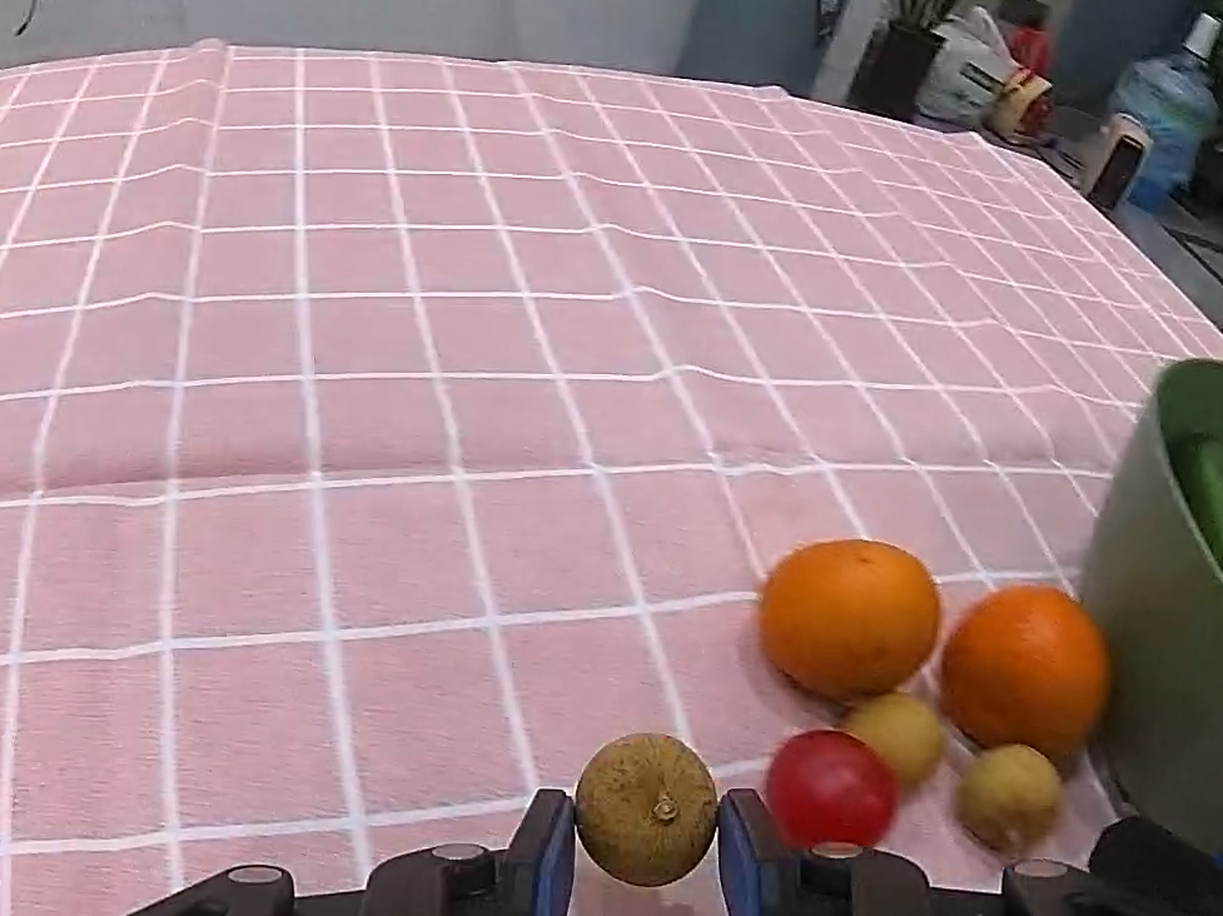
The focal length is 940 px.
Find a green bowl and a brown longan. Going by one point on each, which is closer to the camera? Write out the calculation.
Green bowl: at (1142, 558), depth ~ 20.6 cm
Brown longan: at (647, 811), depth ~ 13.9 cm
Compare the depths: 13.9 < 20.6
Closer: brown longan
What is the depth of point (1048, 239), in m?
0.494
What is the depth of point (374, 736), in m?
0.187
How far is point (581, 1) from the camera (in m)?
1.312
